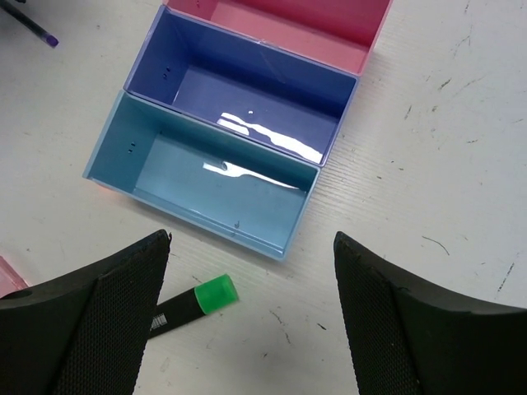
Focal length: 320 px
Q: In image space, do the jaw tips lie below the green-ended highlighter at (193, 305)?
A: no
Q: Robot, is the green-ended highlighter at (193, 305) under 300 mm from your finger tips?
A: yes
